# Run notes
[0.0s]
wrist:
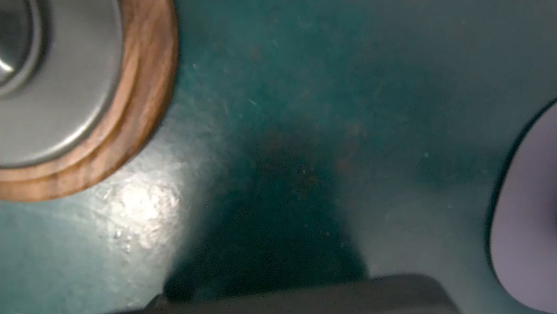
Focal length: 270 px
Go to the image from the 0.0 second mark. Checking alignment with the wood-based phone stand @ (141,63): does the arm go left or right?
Left
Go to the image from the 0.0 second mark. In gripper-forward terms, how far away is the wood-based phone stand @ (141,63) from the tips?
Around 1.8 centimetres
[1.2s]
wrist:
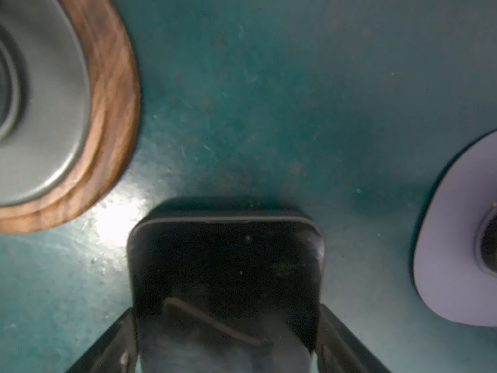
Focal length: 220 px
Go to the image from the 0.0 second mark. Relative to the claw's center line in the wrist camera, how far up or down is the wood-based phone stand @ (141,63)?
Up 7.6 centimetres
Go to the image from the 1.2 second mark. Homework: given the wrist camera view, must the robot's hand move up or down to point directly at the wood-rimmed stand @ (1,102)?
Up
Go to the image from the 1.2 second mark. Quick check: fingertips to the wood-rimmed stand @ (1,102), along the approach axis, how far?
Around 0.9 centimetres
